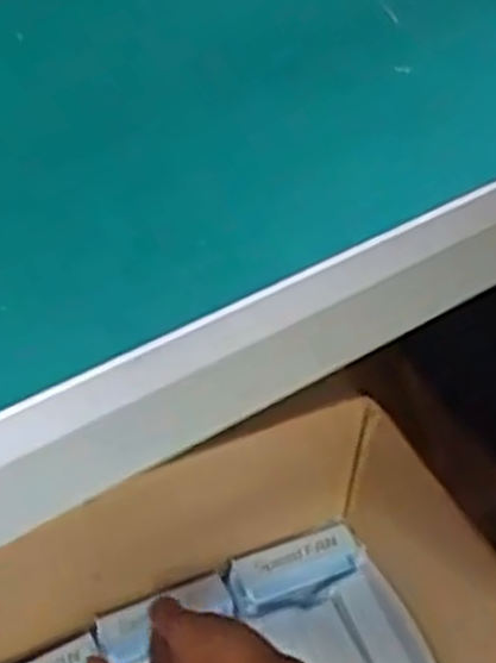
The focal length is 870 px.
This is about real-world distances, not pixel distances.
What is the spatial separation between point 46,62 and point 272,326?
27.1cm

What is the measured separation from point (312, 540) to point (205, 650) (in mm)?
219

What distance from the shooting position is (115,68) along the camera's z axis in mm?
488

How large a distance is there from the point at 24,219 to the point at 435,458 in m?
0.60

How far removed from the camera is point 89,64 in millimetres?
478

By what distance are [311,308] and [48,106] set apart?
26.2 centimetres

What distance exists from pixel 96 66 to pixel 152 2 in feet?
0.17

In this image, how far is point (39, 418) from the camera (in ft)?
0.78

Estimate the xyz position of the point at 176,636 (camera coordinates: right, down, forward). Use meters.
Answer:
(-0.043, 0.180, 0.542)

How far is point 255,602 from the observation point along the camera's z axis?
70.1 centimetres

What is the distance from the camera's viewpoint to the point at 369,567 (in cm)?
72.3

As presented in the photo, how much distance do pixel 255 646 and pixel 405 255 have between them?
296mm

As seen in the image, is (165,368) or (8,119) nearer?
(165,368)

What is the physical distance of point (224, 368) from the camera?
0.27m

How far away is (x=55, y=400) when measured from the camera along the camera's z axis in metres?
0.23

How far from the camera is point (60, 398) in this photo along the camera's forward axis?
23.5 cm

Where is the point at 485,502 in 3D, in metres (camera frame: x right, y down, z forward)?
(0.247, 0.175, 0.947)

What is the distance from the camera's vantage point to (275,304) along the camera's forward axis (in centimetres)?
26.3

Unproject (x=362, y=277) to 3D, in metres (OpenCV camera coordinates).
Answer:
(0.037, -0.018, 0.284)
